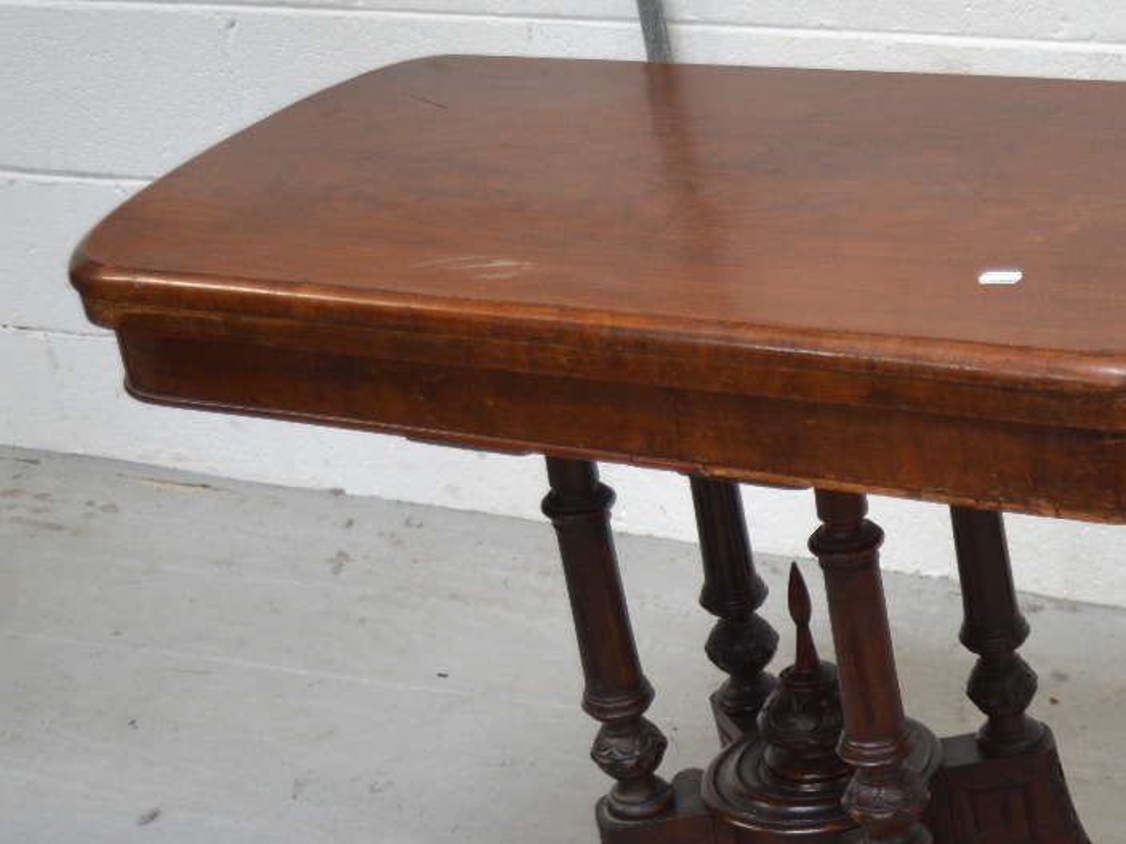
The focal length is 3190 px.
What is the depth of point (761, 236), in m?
2.138
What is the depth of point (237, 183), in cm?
232.3
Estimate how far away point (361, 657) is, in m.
3.331
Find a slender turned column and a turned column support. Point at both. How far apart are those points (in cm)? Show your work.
Slender turned column: pixel (870, 689), depth ≈ 226.7 cm
Turned column support: pixel (606, 639), depth ≈ 238.3 cm
Gap in the image plane ≈ 19.8 cm
Depth gap = 238.3 - 226.7 = 11.6 cm
Distance = √(gap in the image plane² + depth gap²) = √(19.8² + 11.6²) = 22.9 cm
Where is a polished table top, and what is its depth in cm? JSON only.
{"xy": [785, 268], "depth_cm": 207.5}
